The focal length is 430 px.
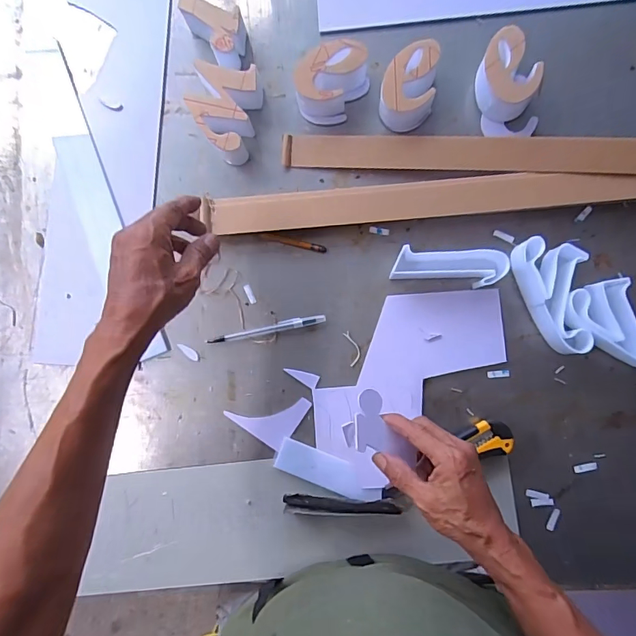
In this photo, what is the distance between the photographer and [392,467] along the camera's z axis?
417 mm

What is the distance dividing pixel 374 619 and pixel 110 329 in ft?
1.001

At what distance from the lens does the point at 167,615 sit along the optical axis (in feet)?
4.135

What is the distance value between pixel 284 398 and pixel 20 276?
0.386 meters

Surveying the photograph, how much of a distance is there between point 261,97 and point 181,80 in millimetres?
107

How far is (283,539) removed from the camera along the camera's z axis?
51.8 centimetres

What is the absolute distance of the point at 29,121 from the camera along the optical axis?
58.8 cm

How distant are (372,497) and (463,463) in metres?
0.154

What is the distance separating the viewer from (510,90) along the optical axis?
0.497 m

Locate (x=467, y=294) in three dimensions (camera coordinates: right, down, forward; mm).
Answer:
(183, -29, 528)

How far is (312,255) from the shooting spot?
1.800 ft

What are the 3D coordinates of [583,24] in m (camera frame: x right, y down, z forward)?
(0.328, -0.363, 0.535)

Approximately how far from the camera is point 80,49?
0.588m

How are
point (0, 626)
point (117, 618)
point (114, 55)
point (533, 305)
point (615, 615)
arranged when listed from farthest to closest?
1. point (117, 618)
2. point (615, 615)
3. point (114, 55)
4. point (533, 305)
5. point (0, 626)

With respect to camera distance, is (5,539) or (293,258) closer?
(5,539)

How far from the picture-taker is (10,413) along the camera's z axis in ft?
1.848

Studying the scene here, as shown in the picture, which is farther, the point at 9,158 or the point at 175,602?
the point at 175,602

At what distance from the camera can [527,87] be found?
0.495 m

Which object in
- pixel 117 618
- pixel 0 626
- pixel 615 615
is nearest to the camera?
pixel 0 626

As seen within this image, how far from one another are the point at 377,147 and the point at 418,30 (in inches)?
6.86

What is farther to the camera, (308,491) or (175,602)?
(175,602)

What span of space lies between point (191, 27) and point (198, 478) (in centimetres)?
57.1

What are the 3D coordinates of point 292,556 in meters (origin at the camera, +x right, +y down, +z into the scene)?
(-0.031, 0.285, 0.517)
